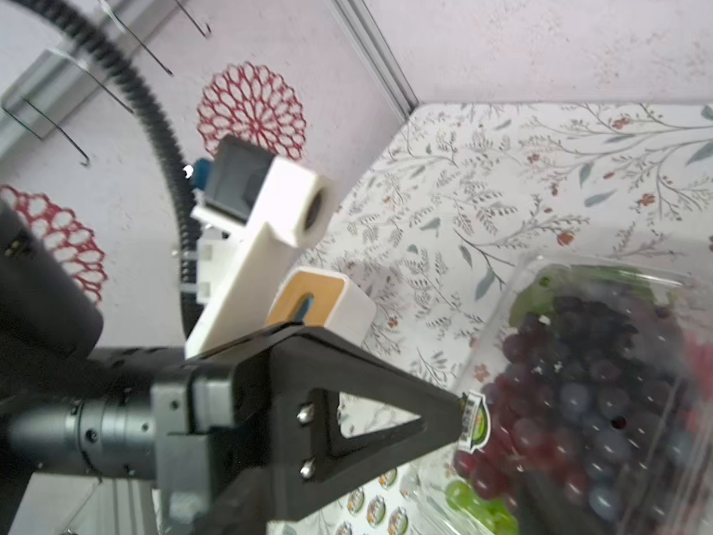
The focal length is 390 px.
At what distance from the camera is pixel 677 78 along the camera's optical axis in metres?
0.373

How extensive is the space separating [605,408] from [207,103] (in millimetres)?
618

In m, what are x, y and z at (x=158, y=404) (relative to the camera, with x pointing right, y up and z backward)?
(-0.061, -0.040, -0.127)

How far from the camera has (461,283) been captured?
0.416 metres

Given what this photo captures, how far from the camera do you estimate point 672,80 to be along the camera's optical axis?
378 millimetres

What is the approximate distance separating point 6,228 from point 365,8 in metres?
0.660

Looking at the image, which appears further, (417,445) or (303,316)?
(303,316)

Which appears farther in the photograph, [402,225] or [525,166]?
[402,225]

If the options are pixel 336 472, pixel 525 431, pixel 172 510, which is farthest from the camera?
pixel 525 431

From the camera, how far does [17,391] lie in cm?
15.2

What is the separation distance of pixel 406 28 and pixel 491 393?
1.848 ft

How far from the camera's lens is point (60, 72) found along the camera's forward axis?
0.491 m

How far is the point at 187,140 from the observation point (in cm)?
60.6

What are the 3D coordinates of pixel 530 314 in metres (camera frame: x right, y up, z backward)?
(0.125, -0.031, -0.263)

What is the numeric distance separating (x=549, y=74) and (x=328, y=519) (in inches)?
21.63

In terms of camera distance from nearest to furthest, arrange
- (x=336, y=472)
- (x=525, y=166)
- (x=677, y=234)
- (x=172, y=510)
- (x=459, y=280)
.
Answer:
(x=172, y=510) → (x=336, y=472) → (x=677, y=234) → (x=459, y=280) → (x=525, y=166)

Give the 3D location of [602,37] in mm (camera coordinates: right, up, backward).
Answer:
(271, 236, -402)

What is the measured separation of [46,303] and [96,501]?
26.56 inches

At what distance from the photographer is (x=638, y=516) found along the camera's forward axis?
0.581ft

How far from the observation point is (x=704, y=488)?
0.569 feet

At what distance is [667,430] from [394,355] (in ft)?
0.872

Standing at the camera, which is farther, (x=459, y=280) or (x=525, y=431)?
(x=459, y=280)

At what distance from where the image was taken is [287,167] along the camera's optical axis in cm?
15.1
